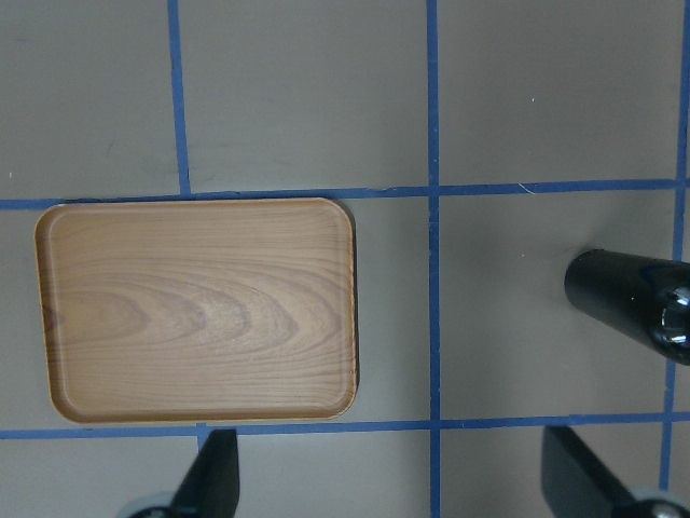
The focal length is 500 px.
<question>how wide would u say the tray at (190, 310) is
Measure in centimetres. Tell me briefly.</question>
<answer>The tray at (190, 310) measures 31 centimetres across.</answer>
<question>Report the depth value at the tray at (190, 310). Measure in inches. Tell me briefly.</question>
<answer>Relative to the camera, the tray at (190, 310) sits at a depth of 20 inches.</answer>
